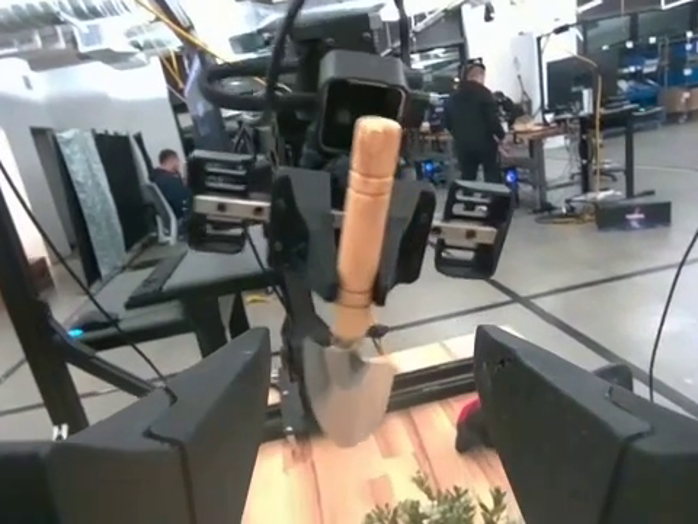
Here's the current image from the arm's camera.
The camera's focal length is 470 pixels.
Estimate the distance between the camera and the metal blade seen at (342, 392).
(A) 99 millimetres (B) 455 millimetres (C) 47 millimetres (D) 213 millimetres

D

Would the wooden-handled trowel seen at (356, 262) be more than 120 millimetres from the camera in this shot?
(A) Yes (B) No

A

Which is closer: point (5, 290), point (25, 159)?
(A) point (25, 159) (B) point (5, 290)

B

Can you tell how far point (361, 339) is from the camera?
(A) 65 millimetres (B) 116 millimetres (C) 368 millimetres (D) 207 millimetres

D

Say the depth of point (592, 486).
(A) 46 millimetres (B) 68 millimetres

B

